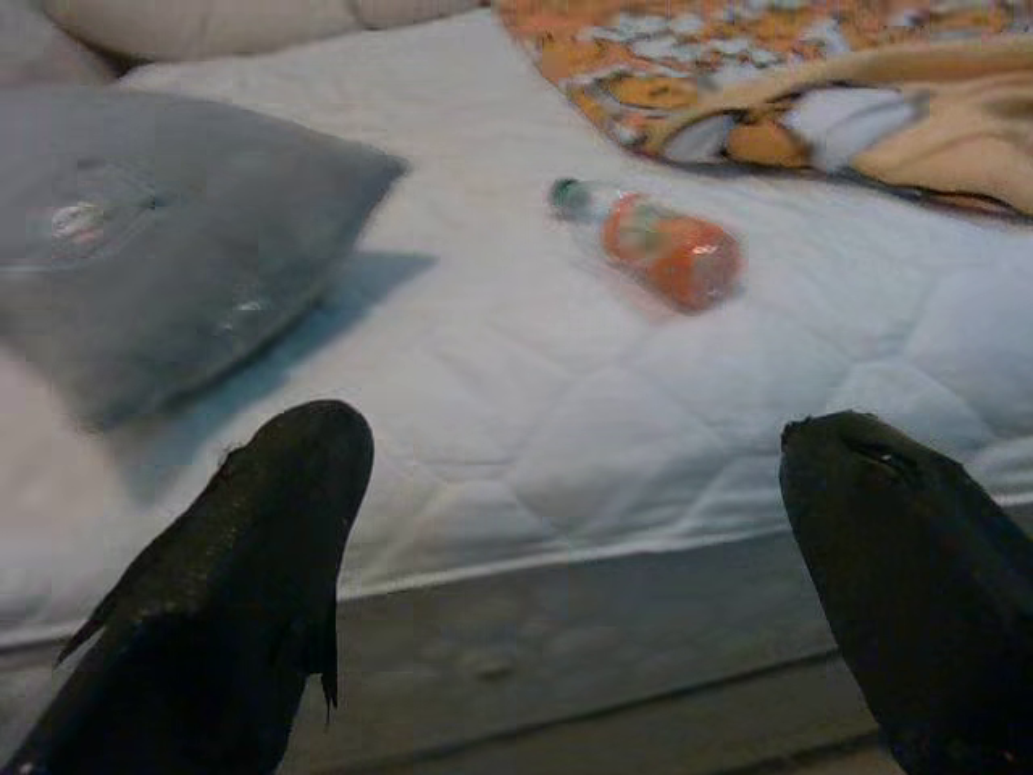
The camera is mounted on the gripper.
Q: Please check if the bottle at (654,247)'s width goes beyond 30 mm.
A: yes
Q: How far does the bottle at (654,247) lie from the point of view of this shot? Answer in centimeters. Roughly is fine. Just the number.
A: 48
